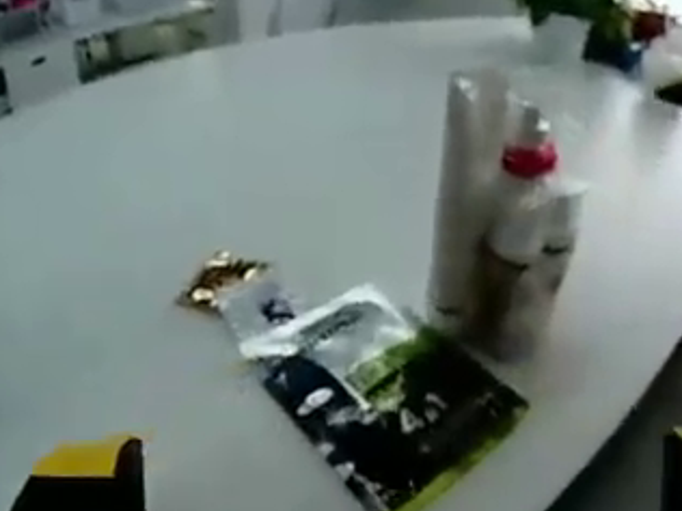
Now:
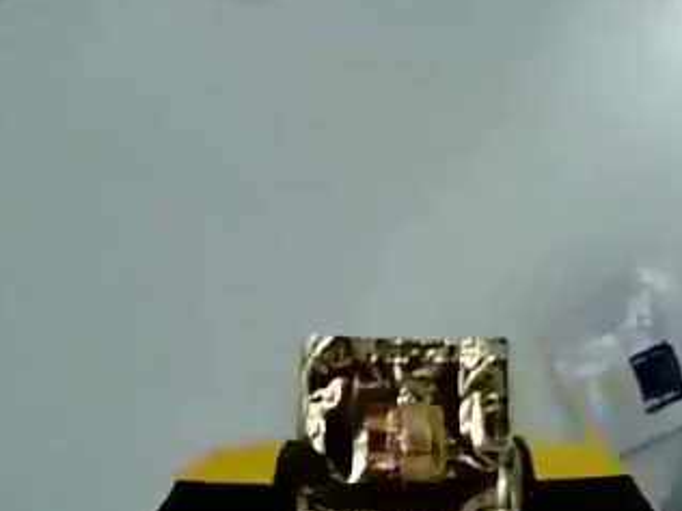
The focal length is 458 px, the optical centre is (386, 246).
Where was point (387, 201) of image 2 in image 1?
[226, 220]
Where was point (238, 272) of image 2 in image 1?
[161, 236]
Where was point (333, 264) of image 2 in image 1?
[195, 236]
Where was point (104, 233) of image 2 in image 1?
[116, 219]
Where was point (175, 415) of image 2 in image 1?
[119, 272]
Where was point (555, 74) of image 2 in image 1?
[341, 178]
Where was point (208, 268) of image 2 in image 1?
[151, 233]
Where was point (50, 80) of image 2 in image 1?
[105, 154]
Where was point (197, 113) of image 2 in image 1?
[170, 182]
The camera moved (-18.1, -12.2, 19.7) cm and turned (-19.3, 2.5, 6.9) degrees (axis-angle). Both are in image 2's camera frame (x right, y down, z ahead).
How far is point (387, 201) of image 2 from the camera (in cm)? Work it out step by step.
Match in image 1: (226, 220)
Lens distortion: too large to triangulate
Depth ≈ 18.4 cm
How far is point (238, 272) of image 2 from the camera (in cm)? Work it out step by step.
Match in image 1: (161, 236)
Lens distortion: too large to triangulate
Depth ≈ 16.8 cm
